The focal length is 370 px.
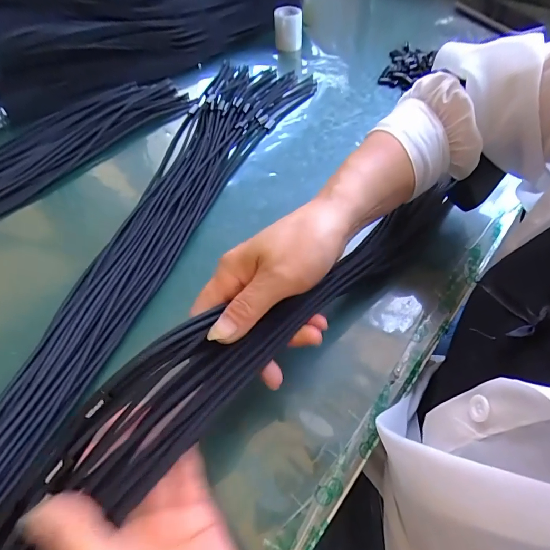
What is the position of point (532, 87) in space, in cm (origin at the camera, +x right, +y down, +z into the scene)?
(18.7, -13.6, 25.5)

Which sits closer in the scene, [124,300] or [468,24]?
[124,300]

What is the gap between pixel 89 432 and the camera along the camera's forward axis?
8.64 inches

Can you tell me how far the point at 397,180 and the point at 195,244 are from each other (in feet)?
0.68

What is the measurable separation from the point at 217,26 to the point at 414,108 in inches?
18.81

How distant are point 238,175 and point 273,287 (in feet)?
0.81

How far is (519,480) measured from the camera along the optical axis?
142mm

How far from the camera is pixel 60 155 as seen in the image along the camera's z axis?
459 millimetres

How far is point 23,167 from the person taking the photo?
44.5 centimetres

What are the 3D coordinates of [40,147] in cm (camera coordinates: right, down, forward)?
(-28.6, -15.6, 46.1)

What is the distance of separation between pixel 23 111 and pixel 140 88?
0.511ft

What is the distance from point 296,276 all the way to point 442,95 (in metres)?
0.19

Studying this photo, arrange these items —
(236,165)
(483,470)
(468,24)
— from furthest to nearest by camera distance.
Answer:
(468,24) → (236,165) → (483,470)

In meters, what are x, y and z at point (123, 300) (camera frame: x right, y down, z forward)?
(-0.136, 0.022, 0.340)

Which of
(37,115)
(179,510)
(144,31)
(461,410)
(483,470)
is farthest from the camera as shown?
(144,31)

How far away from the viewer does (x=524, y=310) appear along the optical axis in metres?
0.19

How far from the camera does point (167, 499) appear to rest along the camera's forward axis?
0.23 metres

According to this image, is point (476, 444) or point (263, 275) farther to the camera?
point (263, 275)

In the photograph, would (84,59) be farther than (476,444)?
Yes

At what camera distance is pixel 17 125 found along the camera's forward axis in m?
0.51

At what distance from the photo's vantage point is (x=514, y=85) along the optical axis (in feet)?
0.86

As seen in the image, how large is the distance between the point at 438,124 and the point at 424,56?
1.252 feet

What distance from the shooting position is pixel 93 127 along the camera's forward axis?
1.581 ft
